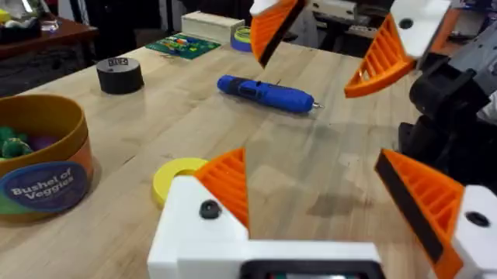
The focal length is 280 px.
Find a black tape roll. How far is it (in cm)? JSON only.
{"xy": [120, 75], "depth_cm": 56.1}
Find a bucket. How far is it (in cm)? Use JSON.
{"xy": [46, 167], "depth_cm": 28.2}
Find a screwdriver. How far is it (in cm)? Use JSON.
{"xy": [266, 92], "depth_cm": 56.5}
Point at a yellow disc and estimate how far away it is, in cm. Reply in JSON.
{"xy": [178, 170], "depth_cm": 38.6}
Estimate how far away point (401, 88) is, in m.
0.729
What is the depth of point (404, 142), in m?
0.484
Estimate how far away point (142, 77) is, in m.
0.655
